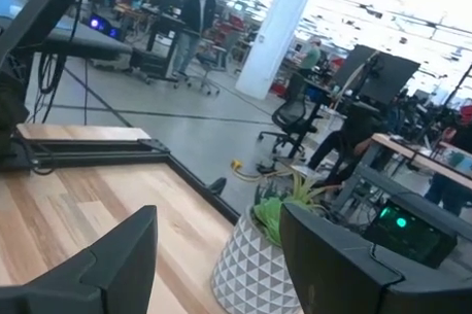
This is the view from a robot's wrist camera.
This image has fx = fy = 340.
Q1. Tell me whether the plant pot at x=251, y=281 is above or below the gripper axis in the wrist view, and how far. (in cm)
A1. down: 23.9 cm

Q2. How far across, left or right, is the plant pot at x=251, y=281 from the jaws? (in cm)
A2. right: 6.9 cm

